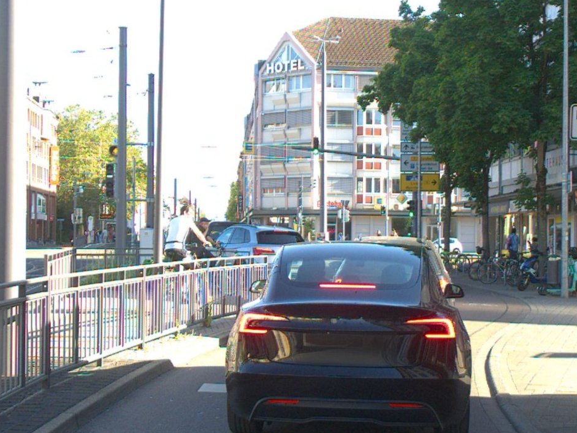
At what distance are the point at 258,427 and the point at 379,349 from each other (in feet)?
4.27

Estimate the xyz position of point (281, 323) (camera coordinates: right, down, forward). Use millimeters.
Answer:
(-51, 697, 6794)

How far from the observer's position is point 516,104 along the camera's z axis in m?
28.2

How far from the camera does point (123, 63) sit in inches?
1023

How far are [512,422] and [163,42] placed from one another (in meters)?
6.90

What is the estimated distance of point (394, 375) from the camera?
6760 millimetres

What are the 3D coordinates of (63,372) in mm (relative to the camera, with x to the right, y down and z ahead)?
(-2044, 1346, 9035)

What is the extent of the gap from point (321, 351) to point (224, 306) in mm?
8281

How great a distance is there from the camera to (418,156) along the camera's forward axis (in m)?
49.2

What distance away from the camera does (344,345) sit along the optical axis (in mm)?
6841

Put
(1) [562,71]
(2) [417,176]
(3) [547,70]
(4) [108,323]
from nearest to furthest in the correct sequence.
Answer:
(4) [108,323]
(1) [562,71]
(3) [547,70]
(2) [417,176]

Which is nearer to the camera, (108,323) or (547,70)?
(108,323)

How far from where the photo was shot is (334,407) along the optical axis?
22.2 ft

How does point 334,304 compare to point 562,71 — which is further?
point 562,71

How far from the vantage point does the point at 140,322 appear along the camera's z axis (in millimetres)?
11443

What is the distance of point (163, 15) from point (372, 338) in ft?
23.7

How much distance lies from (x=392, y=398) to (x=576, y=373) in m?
4.86

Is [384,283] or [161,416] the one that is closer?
[384,283]

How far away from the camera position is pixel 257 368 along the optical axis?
7016 mm

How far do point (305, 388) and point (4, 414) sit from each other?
2.37 m

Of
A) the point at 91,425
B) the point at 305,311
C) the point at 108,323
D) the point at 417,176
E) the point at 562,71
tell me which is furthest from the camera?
the point at 417,176

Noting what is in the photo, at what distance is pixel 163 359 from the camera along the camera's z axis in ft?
35.4

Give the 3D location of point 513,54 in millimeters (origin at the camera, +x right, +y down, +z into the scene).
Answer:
(6892, -4714, 30639)
